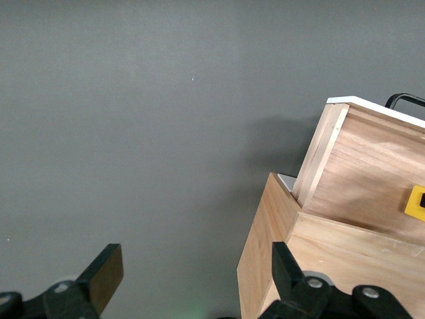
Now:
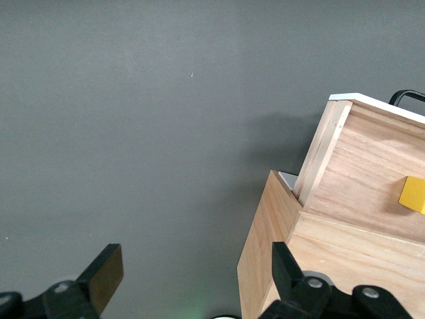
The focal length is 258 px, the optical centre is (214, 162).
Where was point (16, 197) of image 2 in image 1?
[18, 199]
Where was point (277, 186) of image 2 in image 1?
[277, 188]
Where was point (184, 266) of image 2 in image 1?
[184, 268]
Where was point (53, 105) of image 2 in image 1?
[56, 108]
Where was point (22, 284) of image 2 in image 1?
[22, 284]
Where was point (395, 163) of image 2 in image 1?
[392, 165]
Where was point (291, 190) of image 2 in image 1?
[290, 191]
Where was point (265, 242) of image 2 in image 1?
[264, 243]
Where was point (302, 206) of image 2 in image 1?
[301, 207]
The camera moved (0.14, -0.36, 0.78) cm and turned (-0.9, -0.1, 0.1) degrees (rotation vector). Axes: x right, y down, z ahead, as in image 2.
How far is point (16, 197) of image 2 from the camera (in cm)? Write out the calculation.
In image 1: (18, 199)
Lens distortion: small
Without the rotation = (18, 199) rotated by (0.9, 0.1, -0.1) degrees = (19, 195)
Shift in x = 19 − 16 = 3 px, too small to triangulate
Estimated depth ≈ 58.2 cm
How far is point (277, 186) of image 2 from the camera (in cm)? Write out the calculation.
In image 1: (277, 188)
Lens distortion: small
Without the rotation = (277, 188) rotated by (0.9, 0.1, -0.1) degrees = (277, 184)
Shift in y = 184 − 186 = -2 px, too small to triangulate
Estimated depth ≈ 47.3 cm
